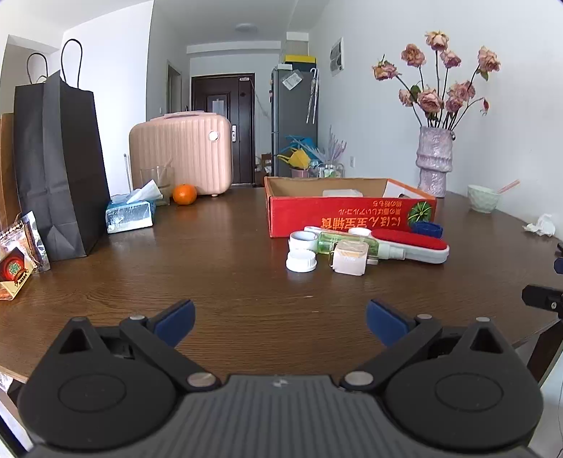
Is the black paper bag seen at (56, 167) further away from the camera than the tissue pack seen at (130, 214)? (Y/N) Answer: N
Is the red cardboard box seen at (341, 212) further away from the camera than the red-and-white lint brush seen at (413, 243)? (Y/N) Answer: Y
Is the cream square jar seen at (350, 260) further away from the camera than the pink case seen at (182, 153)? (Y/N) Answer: N
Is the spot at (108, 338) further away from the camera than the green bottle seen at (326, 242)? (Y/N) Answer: N
